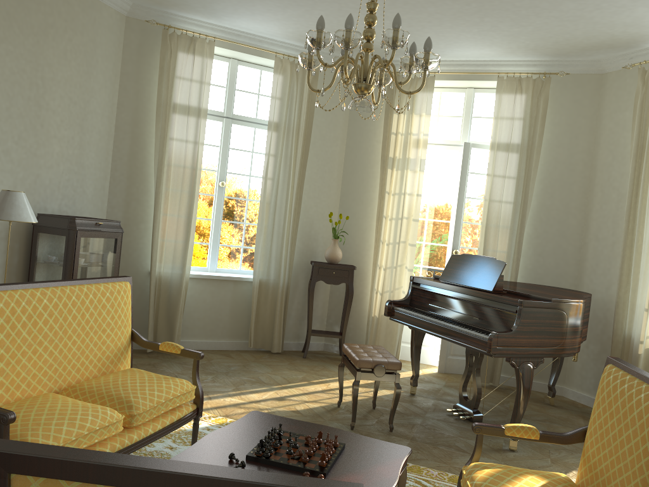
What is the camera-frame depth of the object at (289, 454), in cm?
255.6
